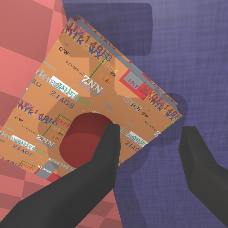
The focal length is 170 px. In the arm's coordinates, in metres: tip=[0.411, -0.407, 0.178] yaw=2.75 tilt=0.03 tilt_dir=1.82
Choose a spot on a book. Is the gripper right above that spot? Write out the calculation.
Book: pixel (77, 92)
Spot straight below the gripper: (143, 69)
Error right in the picture: about -0.060 m
Error up in the picture: about -0.014 m
Picture right, in the arm's axes = (cos(yaw), sin(yaw)) = (cos(2.75), sin(2.75)) = (-0.924, 0.382)
Picture up, in the arm's axes = (-sin(yaw), cos(yaw)) = (-0.382, -0.924)
Move = error right * picture right + error up * picture up = -0.060 * (-0.924, 0.382) + (-0.014) * (-0.382, -0.924) = (0.061, -0.010) m
Goal = tip + move = (0.411, -0.407) + (0.061, -0.010) = (0.472, -0.417) m
Distance to move = sqrt(0.061^2 + (-0.010)^2) = 0.062 m
Lined up (within 0.02 m)? 0.062 >= 0.02, so no
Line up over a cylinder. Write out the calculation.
Cylinder: pixel (82, 138)
Spot straight below the gripper: (143, 69)
Error right in the picture: about -0.051 m
Error up in the picture: about -0.041 m
Picture right, in the arm's axes = (cos(yaw), sin(yaw)) = (cos(2.75), sin(2.75)) = (-0.924, 0.382)
Picture up, in the arm's axes = (-sin(yaw), cos(yaw)) = (-0.382, -0.924)
Move = error right * picture right + error up * picture up = -0.051 * (-0.924, 0.382) + (-0.041) * (-0.382, -0.924) = (0.063, 0.018) m
Goal = tip + move = (0.411, -0.407) + (0.063, 0.018) = (0.474, -0.389) m
Distance to move = sqrt(0.063^2 + 0.018^2) = 0.066 m
Lined up before moving (within 0.02 m)? 0.066 >= 0.02, so no
